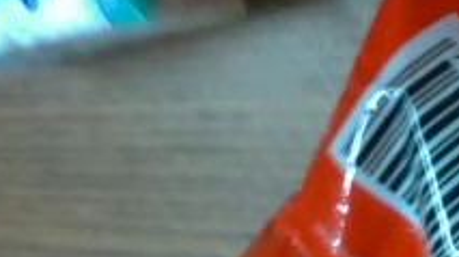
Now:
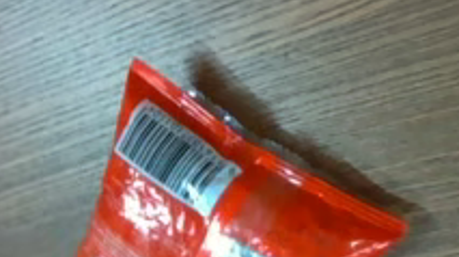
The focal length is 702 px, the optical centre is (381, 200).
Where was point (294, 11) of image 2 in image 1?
out of view
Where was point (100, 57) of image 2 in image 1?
out of view
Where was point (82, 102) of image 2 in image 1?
out of view
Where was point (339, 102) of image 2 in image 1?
out of view
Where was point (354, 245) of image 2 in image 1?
out of view
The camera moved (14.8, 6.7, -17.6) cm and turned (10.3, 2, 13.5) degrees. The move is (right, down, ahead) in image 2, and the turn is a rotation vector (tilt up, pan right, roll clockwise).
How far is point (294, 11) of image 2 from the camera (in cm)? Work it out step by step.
Match in image 1: out of view, so can't triangulate
Estimated depth ≈ 24.2 cm
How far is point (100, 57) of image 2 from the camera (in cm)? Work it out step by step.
Match in image 1: out of view, so can't triangulate
Estimated depth ≈ 27.0 cm
